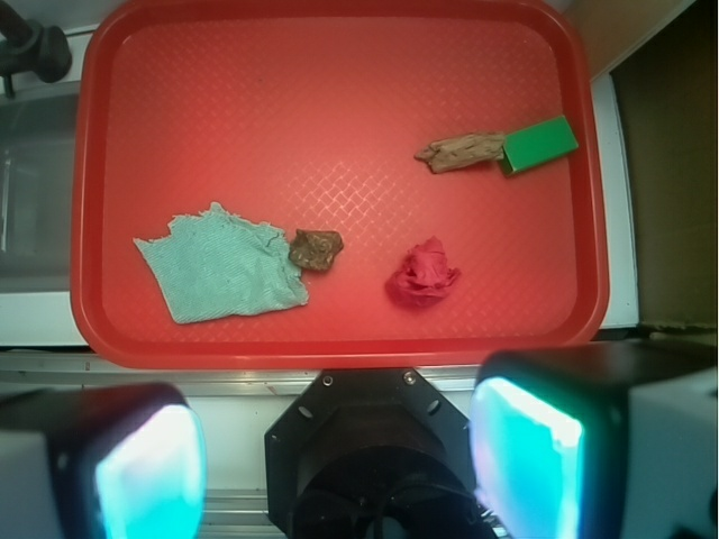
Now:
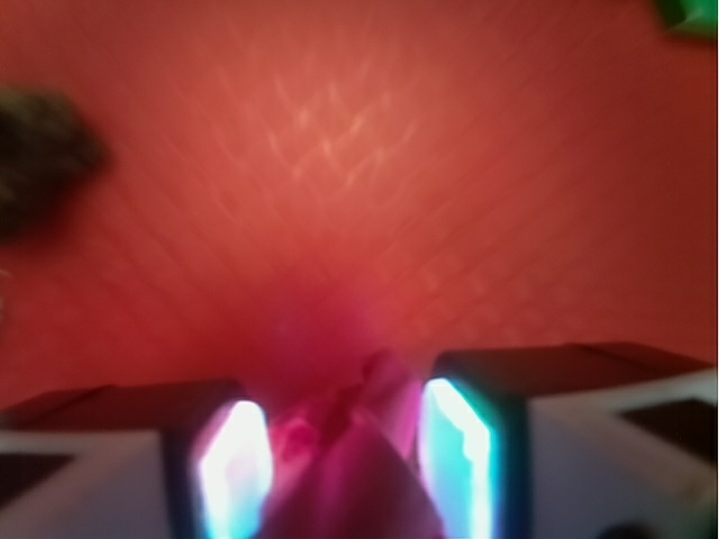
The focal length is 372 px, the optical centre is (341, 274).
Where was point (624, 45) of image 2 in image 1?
[487, 180]
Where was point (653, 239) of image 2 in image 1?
[508, 240]
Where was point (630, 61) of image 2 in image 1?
[490, 185]
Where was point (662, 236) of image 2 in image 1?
[512, 238]
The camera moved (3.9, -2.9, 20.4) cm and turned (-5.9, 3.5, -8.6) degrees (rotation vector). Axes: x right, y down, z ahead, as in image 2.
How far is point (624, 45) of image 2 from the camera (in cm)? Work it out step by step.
Match in image 1: (487, 180)
Lens distortion: too large to triangulate
Depth ≈ 8.4 cm
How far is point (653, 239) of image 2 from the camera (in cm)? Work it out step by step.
Match in image 1: (508, 240)
Lens distortion: too large to triangulate
Depth ≈ 8.9 cm
